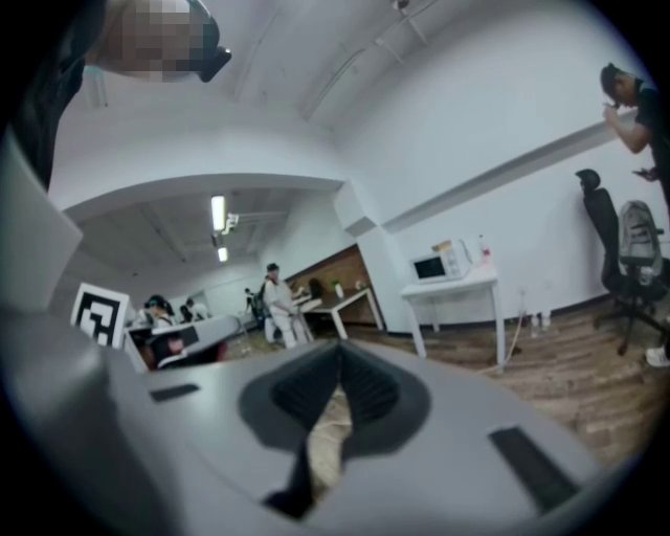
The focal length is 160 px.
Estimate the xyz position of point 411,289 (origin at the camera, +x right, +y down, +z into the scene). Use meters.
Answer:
(0.661, 0.236, 1.314)

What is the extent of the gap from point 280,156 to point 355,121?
1146 mm

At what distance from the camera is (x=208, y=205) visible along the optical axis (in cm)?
264.3

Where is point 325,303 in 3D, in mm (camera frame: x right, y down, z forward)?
(-200, 614, 2354)

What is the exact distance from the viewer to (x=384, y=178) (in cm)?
159.7

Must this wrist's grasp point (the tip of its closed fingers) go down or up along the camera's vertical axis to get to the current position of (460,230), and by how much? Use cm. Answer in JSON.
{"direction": "up", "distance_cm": 37.3}

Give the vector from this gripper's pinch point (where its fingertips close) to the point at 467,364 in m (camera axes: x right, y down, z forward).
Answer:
(1.128, 0.830, 0.877)

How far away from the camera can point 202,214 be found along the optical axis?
278.4 centimetres

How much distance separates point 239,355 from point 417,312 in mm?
4138

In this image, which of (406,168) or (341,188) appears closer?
(406,168)

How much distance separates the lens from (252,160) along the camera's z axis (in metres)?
1.137

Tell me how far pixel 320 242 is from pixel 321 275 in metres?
0.830

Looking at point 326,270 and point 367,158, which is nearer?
point 367,158

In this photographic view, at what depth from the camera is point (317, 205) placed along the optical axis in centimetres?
265.0

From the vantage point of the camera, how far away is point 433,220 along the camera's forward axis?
1479mm

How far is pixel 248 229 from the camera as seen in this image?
13.897ft

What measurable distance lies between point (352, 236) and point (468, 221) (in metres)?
1.387

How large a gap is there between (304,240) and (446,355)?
304.8 cm

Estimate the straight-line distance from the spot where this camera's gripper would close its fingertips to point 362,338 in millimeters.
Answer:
2529

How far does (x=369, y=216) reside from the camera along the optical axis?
1761 millimetres

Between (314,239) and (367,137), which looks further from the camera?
(314,239)

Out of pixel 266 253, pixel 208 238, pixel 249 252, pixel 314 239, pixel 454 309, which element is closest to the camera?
pixel 454 309

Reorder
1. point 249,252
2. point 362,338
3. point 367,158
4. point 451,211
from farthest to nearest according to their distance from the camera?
point 249,252, point 362,338, point 367,158, point 451,211

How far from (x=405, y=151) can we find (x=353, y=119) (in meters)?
0.931

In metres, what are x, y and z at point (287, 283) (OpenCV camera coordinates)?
(-1.616, 0.639, 4.829)

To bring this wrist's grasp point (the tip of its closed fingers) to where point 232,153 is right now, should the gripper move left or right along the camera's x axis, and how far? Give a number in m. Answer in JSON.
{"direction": "left", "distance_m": 0.895}

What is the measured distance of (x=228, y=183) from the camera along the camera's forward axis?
111.0 cm
